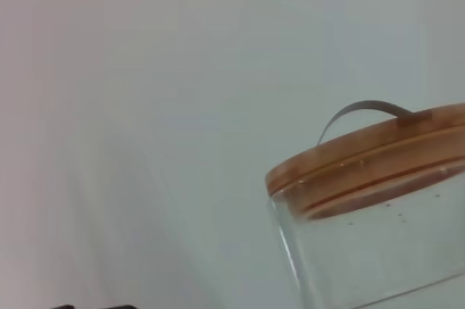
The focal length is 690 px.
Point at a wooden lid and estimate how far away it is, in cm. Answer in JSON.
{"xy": [389, 159], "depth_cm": 38.2}
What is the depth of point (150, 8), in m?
0.864
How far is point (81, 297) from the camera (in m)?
1.117
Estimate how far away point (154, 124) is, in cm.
90.1
